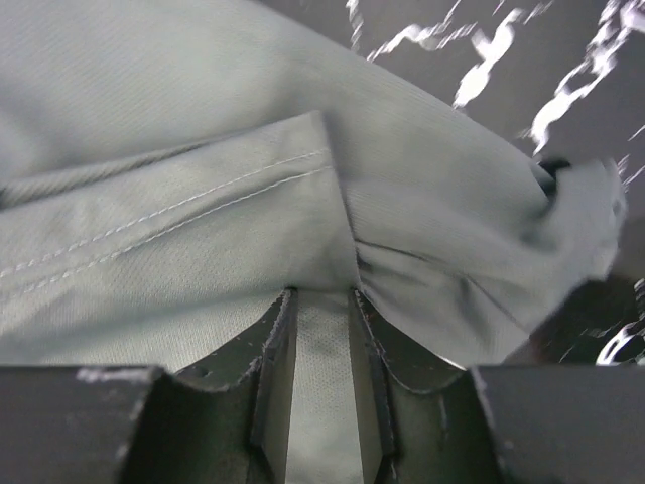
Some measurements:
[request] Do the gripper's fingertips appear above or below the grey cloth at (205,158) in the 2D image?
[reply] The gripper's fingertips appear below the grey cloth at (205,158) in the 2D image.
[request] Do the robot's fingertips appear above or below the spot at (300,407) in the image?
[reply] In the image, the robot's fingertips are above the spot at (300,407).
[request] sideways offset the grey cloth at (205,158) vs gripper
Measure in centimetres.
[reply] My estimate is 4.0 centimetres to the left.
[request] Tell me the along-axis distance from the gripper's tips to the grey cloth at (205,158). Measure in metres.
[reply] Around 0.030 metres to go.
